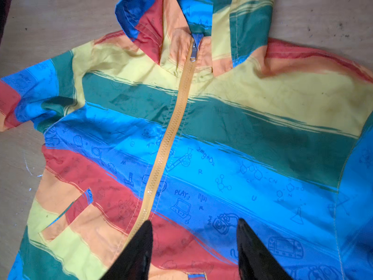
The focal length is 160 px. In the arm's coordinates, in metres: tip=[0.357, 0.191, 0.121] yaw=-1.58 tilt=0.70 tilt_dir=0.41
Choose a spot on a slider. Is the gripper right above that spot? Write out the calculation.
Slider: at (192, 52)
Spot straight below the gripper: (217, 197)
Gap right in the image ≈ -0.030 m
Gap up in the image ≈ 0.189 m
Image right, in the arm's axes = (cos(yaw), sin(yaw)) = (cos(-1.58), sin(-1.58)) = (-0.009, -1.000)
Image up, in the arm's axes = (-sin(yaw), cos(yaw)) = (1.000, -0.009)
Move = gap right × image right + gap up × image up = -0.030 × (-0.009, -1.000) + 0.189 × (1.000, -0.009) = (0.189, 0.028) m
New position = tip + move = (0.357, 0.191) + (0.189, 0.028) = (0.546, 0.219) m
Length of the move = √(0.189² + 0.028²) = 0.191 m
Lined up (within 0.02 m)? 0.191 ≥ 0.02, so no
